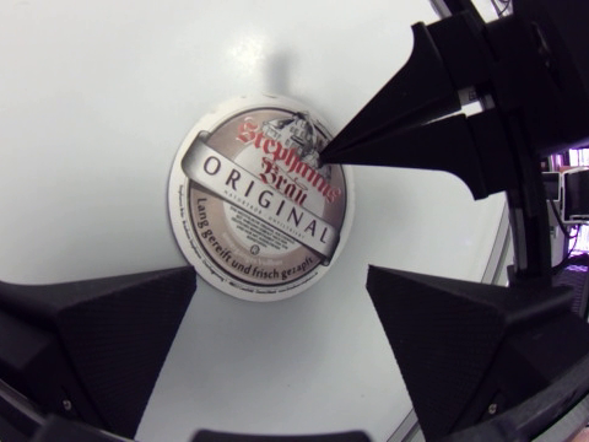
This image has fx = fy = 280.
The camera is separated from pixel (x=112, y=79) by 87 mm.
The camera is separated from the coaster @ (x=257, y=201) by 126 mm.
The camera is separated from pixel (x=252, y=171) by 124 mm.
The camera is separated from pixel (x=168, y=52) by 99 mm.
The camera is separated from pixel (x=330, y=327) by 159 mm.
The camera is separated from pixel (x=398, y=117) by 97 mm.
